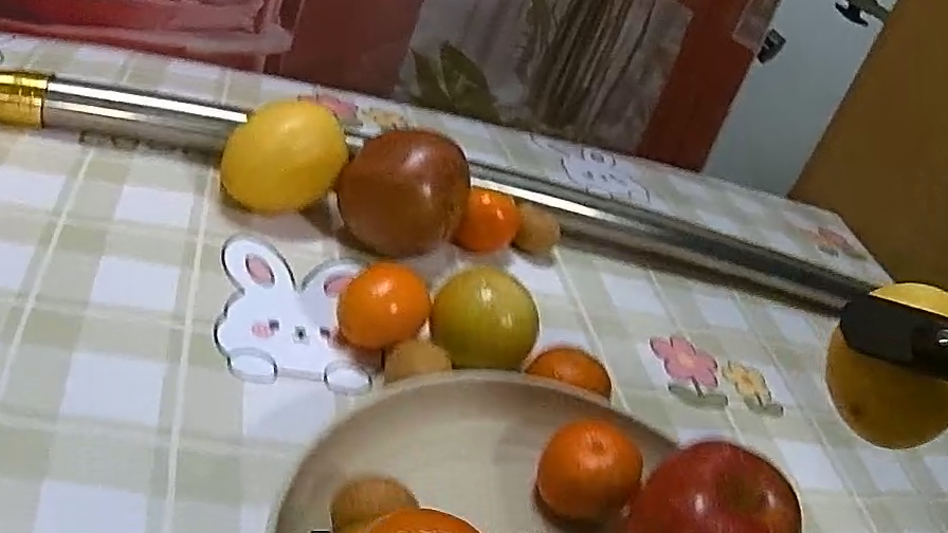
**Question:** From the viewpoint of someone standing in front of the camera but facing toward the lens, on which side, right or left, does the metal pole located at [91, 106] sit relative to the dark apple located at [401, 191]?
**Answer:** Right.

**Question:** Which of the dark apple located at [401, 191] or the small mandarin located at [588, 469] sits with a smaller gap to the image's lower border?
**Answer:** The small mandarin.

**Question:** Would taping a card over the left half of the image leave the yellow lemon located at [283, 154] mostly uncovered?
**Answer:** No.

**Question:** Where would you grab the metal pole located at [91, 106], its left or right side, to pull it out toward the nearest side edge of the image?
**Answer:** Left.

